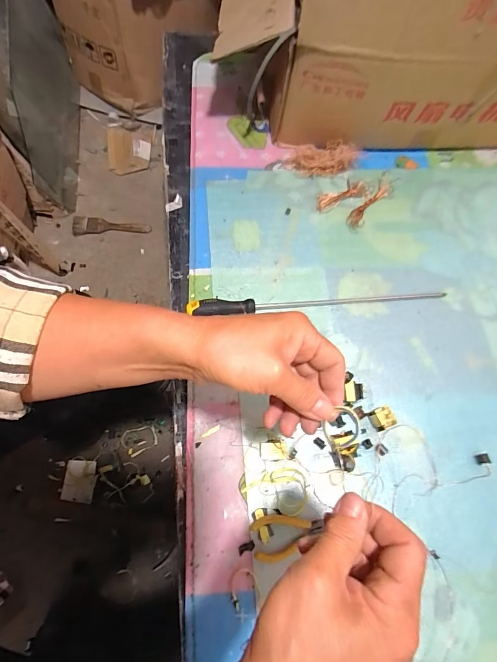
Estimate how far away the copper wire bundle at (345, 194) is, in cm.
58.8
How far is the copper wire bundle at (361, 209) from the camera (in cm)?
58.7
